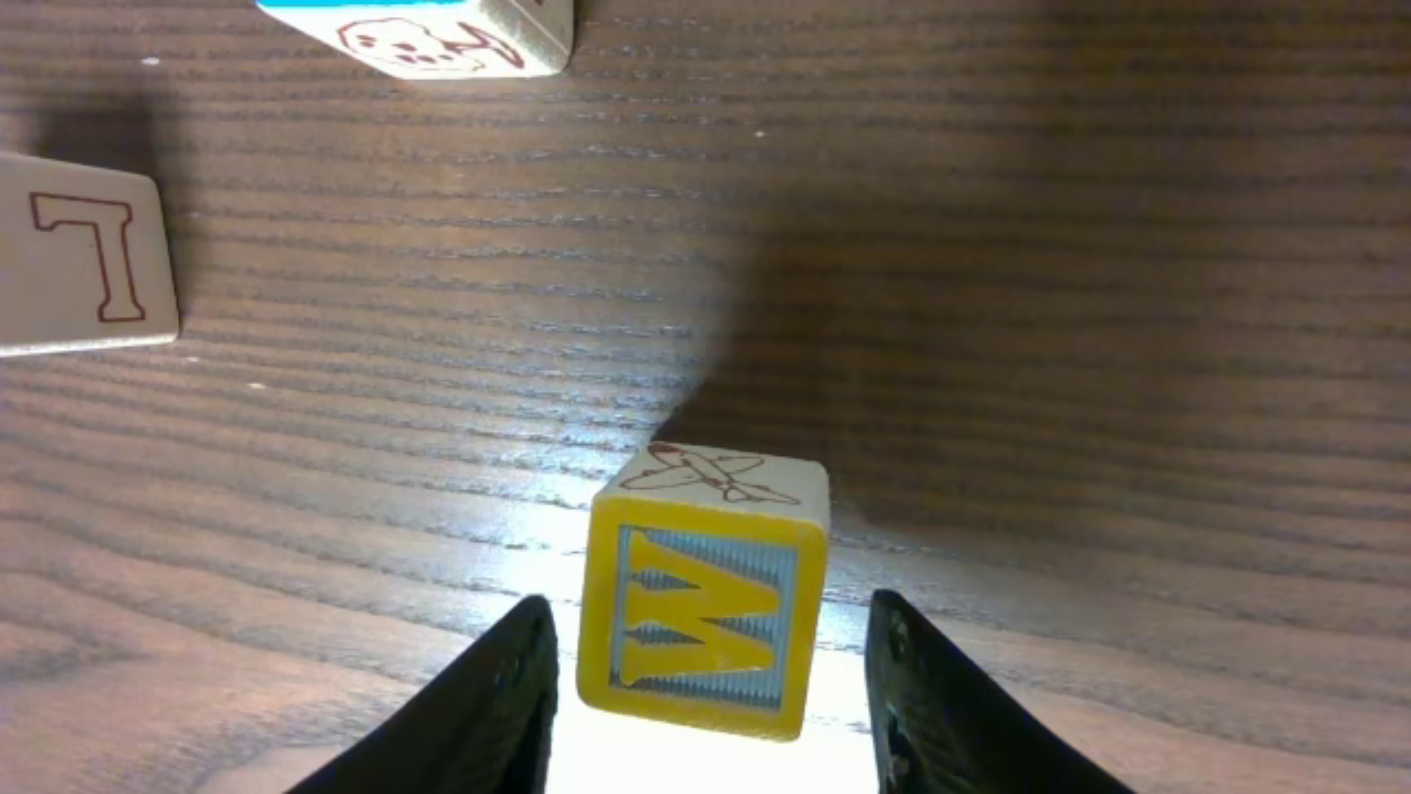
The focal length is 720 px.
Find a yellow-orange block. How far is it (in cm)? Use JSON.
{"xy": [708, 537], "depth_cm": 8.7}
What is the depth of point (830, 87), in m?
0.106
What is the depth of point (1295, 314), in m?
0.100
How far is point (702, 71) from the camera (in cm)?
10.9
